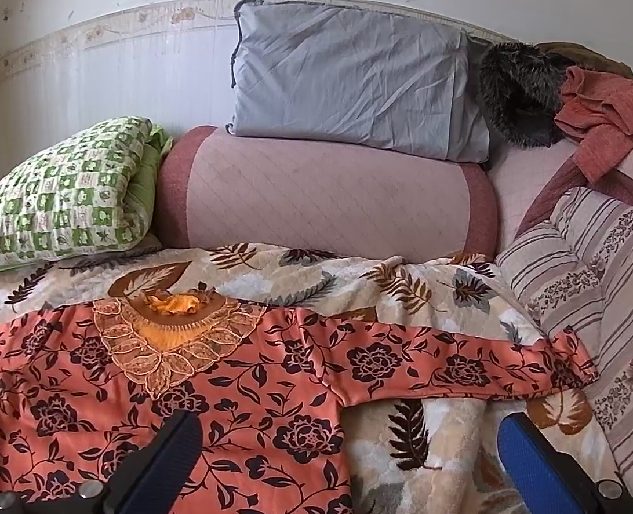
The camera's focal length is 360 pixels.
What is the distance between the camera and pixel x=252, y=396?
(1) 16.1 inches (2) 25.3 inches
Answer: 1
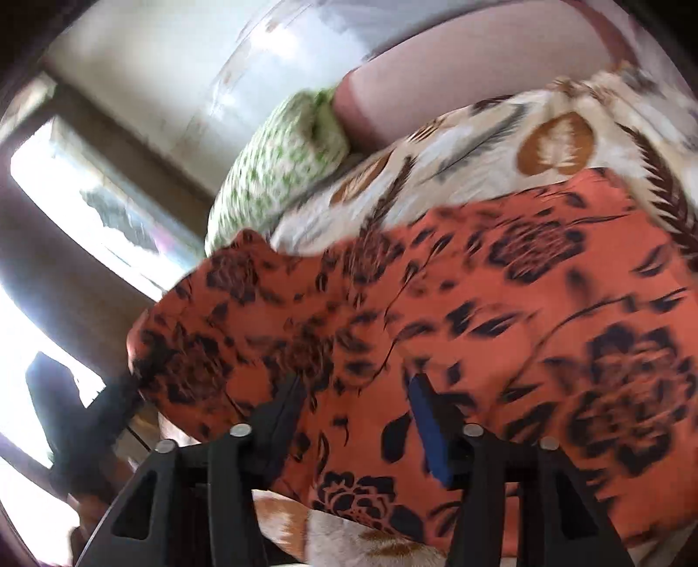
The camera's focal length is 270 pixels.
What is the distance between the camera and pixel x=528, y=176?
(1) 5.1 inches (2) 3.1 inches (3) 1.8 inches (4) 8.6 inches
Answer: 4
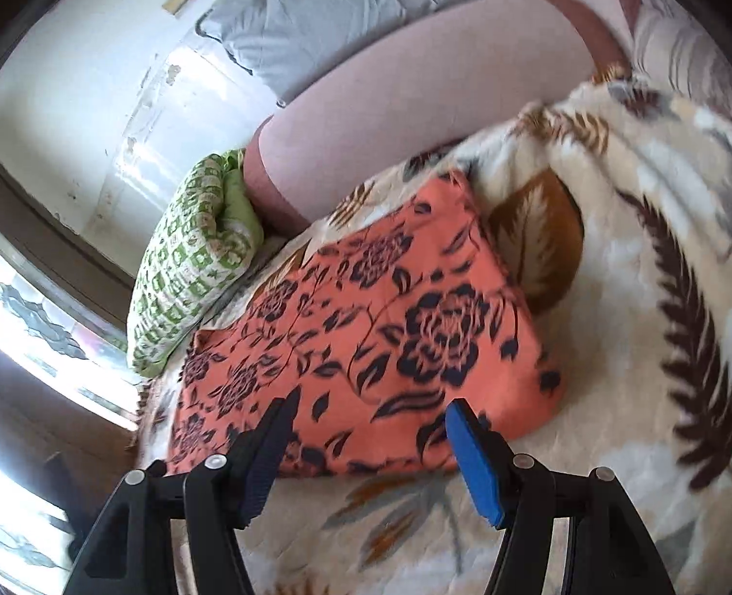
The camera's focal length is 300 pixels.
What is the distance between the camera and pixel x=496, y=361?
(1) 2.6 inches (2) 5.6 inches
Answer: 2
